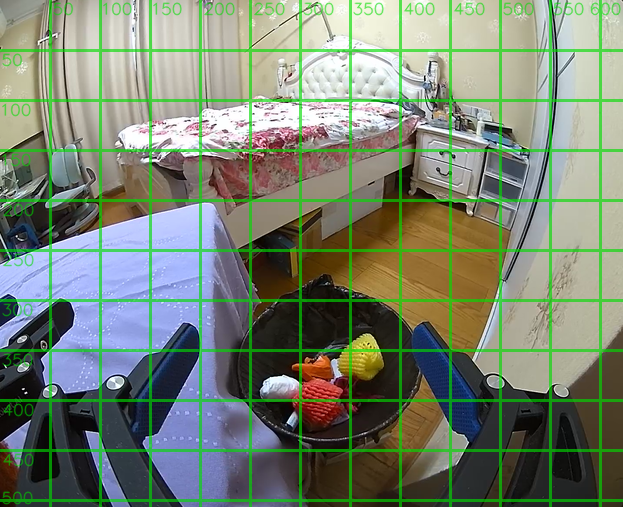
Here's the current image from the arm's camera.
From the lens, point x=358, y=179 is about 143.1 cm away.
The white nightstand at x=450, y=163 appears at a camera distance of 162.7 cm.
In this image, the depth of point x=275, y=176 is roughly 98.9 cm.
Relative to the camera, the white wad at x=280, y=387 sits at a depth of 35.1 cm.
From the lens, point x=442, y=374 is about 7.9 cm away.
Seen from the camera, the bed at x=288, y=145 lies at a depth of 94.6 cm.
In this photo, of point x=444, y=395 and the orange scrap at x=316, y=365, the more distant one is the orange scrap at x=316, y=365.
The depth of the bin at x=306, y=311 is 47.1 cm.
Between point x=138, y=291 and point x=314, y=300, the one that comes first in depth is point x=138, y=291.
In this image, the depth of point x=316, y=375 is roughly 41.9 cm.
